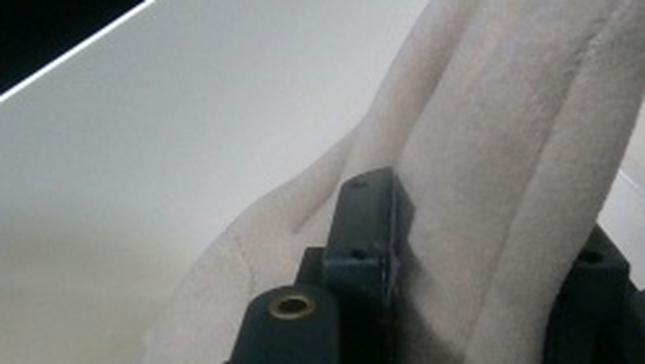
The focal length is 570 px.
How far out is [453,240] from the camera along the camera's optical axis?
3.02 inches

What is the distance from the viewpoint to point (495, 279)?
0.074 metres

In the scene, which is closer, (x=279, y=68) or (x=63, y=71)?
(x=63, y=71)

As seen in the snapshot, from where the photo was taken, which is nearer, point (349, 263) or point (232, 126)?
point (349, 263)

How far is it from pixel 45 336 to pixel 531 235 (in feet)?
0.773

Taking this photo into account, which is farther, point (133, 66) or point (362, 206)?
point (133, 66)

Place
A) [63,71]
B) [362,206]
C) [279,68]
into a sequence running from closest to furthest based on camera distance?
[362,206] < [63,71] < [279,68]

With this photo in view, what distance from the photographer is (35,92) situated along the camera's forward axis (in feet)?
0.607

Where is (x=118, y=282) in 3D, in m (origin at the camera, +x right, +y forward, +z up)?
(-0.085, 0.251, -0.043)

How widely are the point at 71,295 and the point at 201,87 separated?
0.105m

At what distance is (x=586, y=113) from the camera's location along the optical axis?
69 mm

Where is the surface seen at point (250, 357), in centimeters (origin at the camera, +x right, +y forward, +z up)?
(-0.8, 6.3, -1.9)

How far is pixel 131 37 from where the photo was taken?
18.7 cm

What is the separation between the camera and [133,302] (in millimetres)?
263

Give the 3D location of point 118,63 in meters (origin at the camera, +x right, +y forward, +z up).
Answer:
(-0.064, 0.190, 0.038)

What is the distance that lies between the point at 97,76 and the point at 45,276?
89 millimetres

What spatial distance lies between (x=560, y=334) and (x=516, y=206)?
0.77 inches

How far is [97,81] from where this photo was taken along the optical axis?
19.1 cm

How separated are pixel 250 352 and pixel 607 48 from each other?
57 millimetres

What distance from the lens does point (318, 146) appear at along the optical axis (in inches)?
10.02

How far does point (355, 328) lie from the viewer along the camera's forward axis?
0.254 ft

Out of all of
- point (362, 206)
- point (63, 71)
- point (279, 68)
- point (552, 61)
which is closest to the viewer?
point (552, 61)

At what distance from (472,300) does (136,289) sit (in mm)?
212
